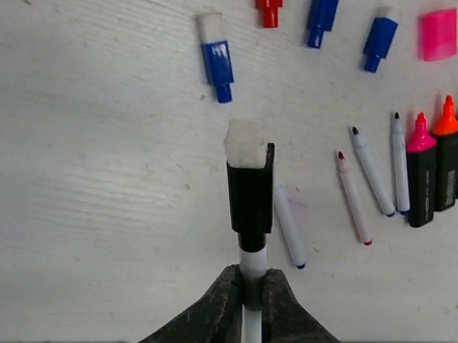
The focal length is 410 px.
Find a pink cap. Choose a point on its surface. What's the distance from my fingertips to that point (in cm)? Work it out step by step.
Where the fingertips would meet: at (255, 277), depth ≈ 14.9 cm
Pink cap: at (437, 25), depth ≈ 27.9 cm
Ahead = object depth − fingertip depth = 27.9 − 14.9 = 13.0 cm
Right of the fingertips ≈ 12.2 cm
Down from the fingertips ≈ -16.0 cm
Distance = √(ahead² + right² + down²) = √(13.0² + 12.2² + (-16.0)²) = 24.0 cm
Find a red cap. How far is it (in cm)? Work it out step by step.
Location: (269, 10)
Opposite edges: (256, 3), (282, 3)
Size in the image = 282 − 256 = 26 px
Physical size ≈ 1.5 cm
Distance = focal length × physical size / size in the image = 410 × 1.5 / 26 = 23.7 cm
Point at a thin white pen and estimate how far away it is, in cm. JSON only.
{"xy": [345, 171], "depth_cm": 30.3}
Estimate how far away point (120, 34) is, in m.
0.210
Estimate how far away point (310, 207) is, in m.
0.307
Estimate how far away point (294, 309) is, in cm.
10.2
